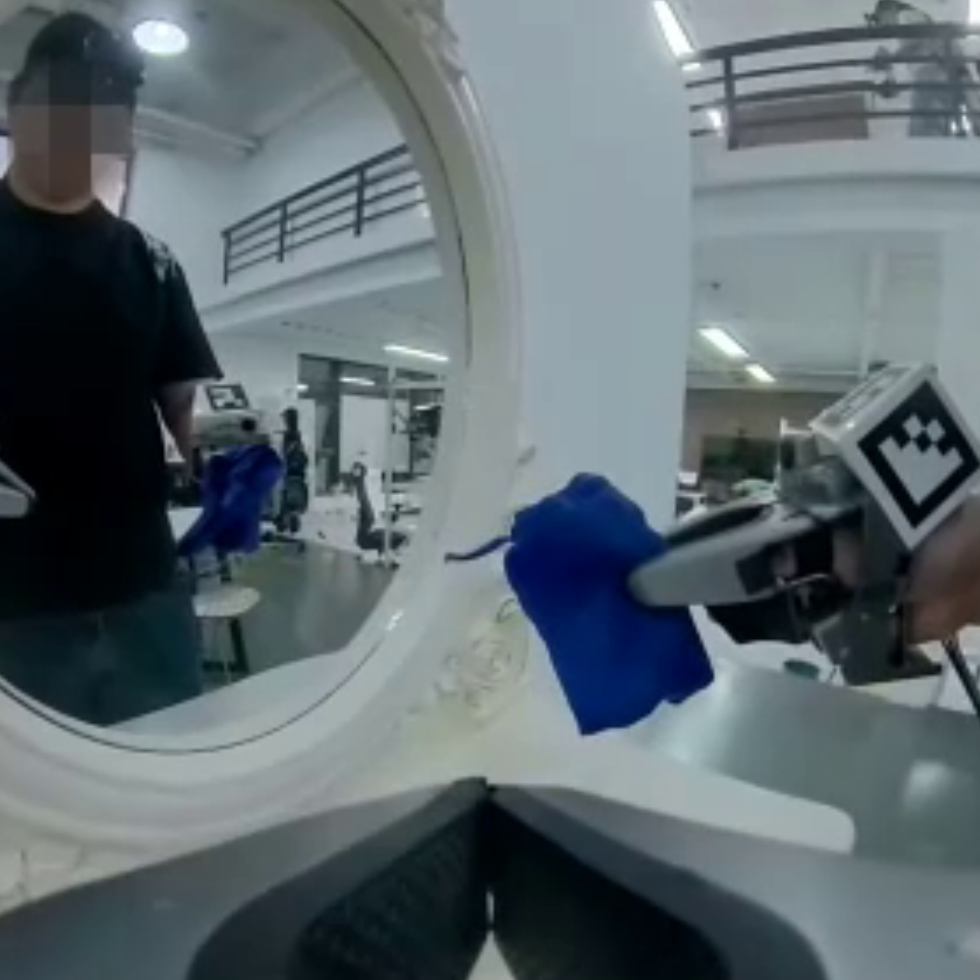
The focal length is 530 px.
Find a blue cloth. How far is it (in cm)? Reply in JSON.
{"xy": [621, 656], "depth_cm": 28.8}
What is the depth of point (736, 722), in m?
2.292
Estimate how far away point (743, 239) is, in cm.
271.4
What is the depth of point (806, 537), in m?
0.241
